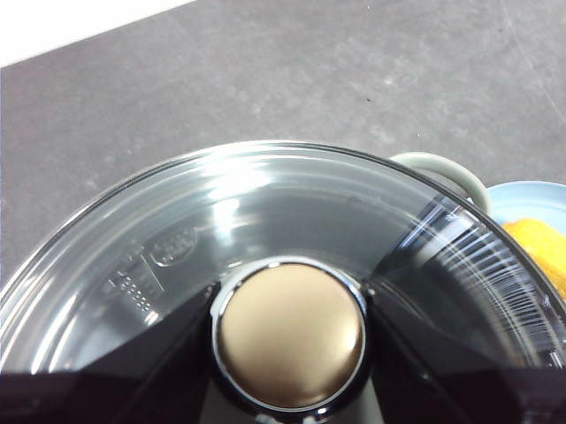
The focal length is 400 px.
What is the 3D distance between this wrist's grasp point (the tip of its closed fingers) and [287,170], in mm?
83

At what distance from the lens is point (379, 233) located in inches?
8.02

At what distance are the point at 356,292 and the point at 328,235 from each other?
0.319 ft

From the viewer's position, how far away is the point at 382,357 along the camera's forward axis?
103mm

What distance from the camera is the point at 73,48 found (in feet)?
1.637

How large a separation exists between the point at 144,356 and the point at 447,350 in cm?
6.4

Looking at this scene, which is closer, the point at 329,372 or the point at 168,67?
the point at 329,372

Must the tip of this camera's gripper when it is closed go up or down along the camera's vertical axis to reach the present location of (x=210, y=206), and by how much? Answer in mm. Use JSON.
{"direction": "up", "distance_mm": 30}

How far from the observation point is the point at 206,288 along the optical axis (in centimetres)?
12.4

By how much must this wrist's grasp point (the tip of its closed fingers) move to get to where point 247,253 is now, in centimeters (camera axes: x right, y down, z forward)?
(-2.1, -0.6, 7.0)

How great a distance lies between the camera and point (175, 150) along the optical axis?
1.321 ft

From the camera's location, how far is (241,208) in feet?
0.654

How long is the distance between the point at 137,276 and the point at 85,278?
22 mm

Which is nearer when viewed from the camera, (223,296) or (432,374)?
(432,374)

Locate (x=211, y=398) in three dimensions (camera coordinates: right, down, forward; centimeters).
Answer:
(-2.1, 4.9, 10.7)

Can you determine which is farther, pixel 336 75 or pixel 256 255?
pixel 336 75

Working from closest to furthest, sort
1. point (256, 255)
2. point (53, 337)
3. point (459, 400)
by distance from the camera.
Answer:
1. point (459, 400)
2. point (53, 337)
3. point (256, 255)

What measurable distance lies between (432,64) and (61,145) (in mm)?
419

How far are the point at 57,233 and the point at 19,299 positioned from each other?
0.102 feet

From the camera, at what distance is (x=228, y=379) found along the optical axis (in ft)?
0.307

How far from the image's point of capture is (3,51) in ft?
1.532

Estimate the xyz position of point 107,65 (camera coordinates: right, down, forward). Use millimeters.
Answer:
(-216, -174, 478)

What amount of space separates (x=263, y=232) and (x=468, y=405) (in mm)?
146

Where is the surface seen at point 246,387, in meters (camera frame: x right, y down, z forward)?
(-0.010, 0.040, 0.092)

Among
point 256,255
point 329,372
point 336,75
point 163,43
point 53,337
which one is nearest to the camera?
point 329,372

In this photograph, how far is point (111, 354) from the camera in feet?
0.281

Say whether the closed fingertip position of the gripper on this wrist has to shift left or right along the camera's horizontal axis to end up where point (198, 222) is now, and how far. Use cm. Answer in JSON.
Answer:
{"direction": "left", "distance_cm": 4.4}
